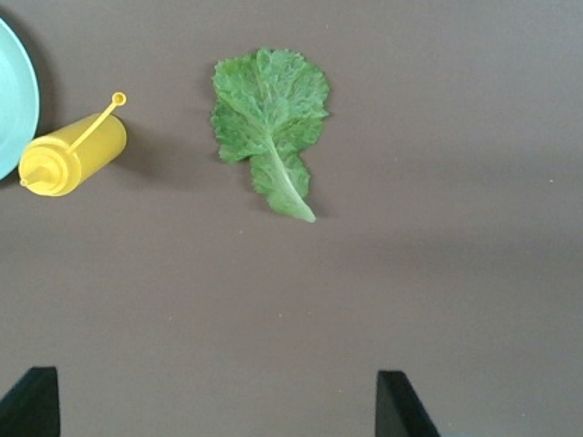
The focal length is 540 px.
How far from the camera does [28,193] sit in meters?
0.548

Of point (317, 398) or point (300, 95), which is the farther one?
point (317, 398)

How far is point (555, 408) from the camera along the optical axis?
25.48 inches

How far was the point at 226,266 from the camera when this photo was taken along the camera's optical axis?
0.580 meters

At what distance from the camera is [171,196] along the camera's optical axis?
0.553 metres

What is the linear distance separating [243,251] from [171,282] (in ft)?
0.281

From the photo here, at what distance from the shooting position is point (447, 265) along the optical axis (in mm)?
587

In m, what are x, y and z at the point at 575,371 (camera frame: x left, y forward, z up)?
(-0.316, 0.632, -0.170)

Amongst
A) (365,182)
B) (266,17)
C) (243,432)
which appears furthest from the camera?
(243,432)

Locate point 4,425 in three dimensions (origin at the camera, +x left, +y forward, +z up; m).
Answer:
(0.064, 0.118, -0.046)

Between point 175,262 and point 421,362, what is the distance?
0.963 ft

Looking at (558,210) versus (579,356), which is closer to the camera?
(558,210)

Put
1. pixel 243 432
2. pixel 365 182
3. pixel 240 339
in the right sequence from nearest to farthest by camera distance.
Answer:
pixel 365 182, pixel 240 339, pixel 243 432

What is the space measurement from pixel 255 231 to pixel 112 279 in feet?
0.541

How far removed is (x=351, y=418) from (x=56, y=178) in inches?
17.17

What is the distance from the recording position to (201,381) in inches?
24.58

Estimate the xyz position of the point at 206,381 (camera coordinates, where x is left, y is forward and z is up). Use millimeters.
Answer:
(97, 625, -186)

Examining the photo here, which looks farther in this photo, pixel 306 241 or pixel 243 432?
pixel 243 432

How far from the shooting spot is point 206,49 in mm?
507

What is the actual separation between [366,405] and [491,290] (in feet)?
0.630

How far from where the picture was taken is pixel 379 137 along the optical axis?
54.1 centimetres

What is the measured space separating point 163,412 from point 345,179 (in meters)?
0.345

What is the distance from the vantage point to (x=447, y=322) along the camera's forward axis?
60.8 cm
